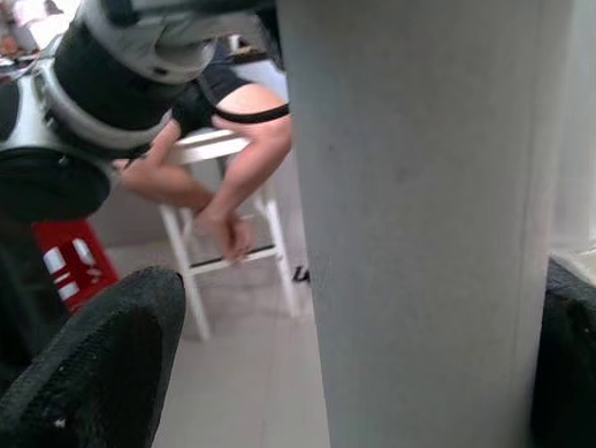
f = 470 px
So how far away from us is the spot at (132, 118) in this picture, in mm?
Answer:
Its depth is about 244 millimeters.
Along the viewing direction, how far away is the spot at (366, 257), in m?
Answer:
0.064 meters, roughly.
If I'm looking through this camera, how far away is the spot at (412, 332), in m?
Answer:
Roughly 0.065 meters from the viewpoint.
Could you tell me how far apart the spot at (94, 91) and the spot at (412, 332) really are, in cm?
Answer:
Somewhere around 21.6 centimeters.
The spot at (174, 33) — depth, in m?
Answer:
It's about 0.201 meters away.
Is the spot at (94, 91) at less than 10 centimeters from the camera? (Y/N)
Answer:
N.
